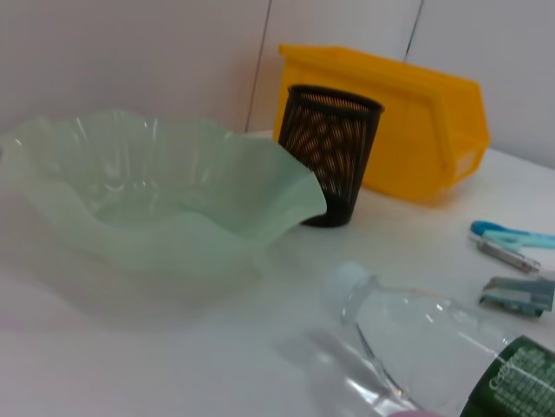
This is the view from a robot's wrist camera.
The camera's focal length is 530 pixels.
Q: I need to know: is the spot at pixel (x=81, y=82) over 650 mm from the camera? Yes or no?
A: no
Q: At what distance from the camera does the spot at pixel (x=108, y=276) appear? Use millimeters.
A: approximately 321 mm
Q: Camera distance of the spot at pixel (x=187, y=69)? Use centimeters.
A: approximately 55.2 cm
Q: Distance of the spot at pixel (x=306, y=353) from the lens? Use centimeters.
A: approximately 29.0 cm
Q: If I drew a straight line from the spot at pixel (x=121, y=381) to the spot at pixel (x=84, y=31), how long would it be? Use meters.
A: approximately 0.321 m
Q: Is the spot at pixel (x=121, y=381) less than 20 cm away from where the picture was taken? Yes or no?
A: no
